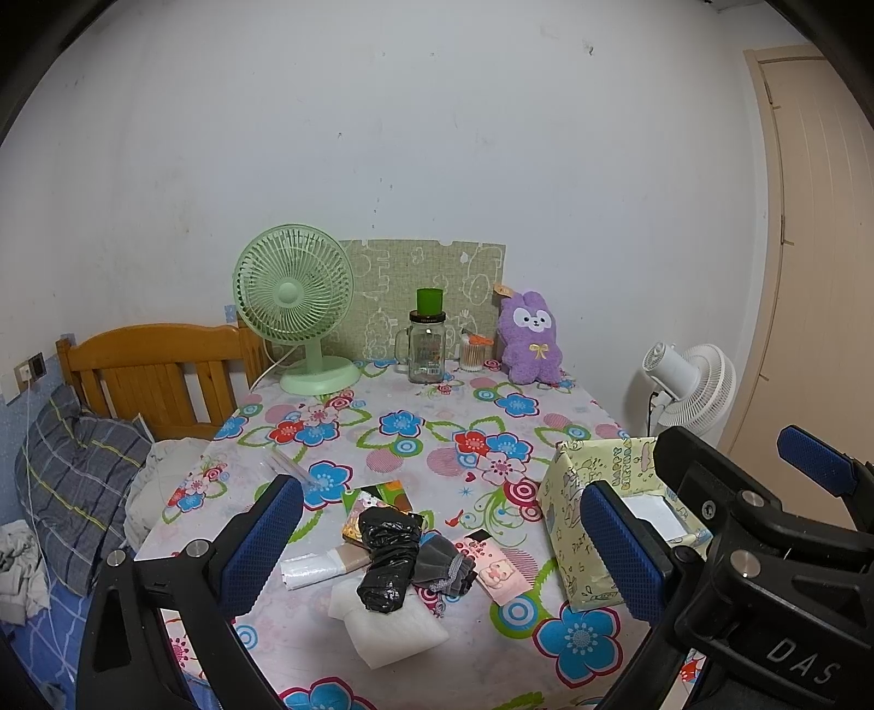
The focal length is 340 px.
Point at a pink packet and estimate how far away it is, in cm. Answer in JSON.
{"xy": [500, 571], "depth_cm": 28.3}
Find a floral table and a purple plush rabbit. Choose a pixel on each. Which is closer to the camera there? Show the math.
Floral table: pixel (383, 426), depth: about 53.3 cm
Purple plush rabbit: pixel (531, 339), depth: about 68.7 cm
Depths: 53.3 < 68.7
Closer: floral table
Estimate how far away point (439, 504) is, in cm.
38.0
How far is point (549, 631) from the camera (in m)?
0.225
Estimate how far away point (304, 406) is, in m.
0.577
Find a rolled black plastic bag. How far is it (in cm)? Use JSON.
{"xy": [387, 557], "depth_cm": 25.0}
